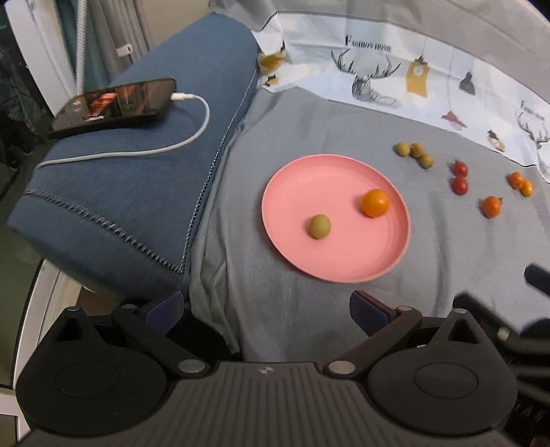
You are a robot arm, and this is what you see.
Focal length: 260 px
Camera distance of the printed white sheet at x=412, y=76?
19.9 inches

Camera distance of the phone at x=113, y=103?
8.7 inches

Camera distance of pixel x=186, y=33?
14.9 inches

